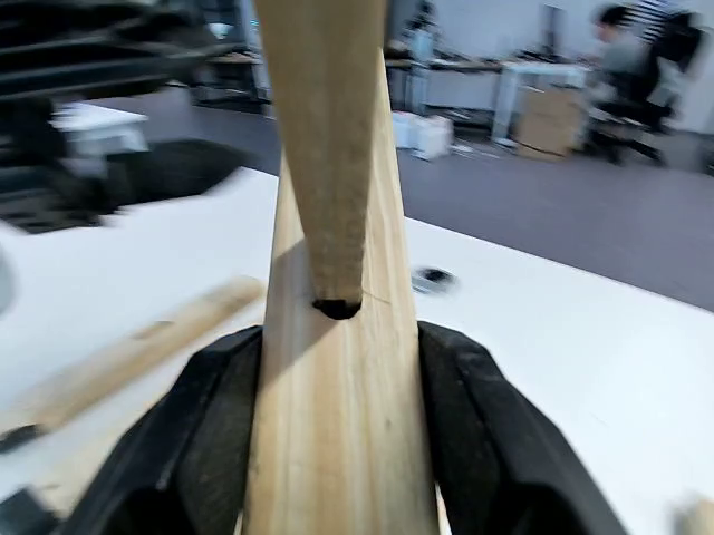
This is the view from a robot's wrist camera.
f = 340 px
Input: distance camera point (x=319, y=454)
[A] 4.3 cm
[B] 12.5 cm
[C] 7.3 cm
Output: [C] 7.3 cm
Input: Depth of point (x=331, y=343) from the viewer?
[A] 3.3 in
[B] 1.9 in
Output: [A] 3.3 in
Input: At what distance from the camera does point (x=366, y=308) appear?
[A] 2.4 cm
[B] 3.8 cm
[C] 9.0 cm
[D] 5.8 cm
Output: [C] 9.0 cm
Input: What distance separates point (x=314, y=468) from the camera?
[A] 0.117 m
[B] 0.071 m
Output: [B] 0.071 m
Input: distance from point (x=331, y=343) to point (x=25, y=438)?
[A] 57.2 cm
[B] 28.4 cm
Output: [B] 28.4 cm
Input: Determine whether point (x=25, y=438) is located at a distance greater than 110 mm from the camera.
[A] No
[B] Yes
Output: [B] Yes
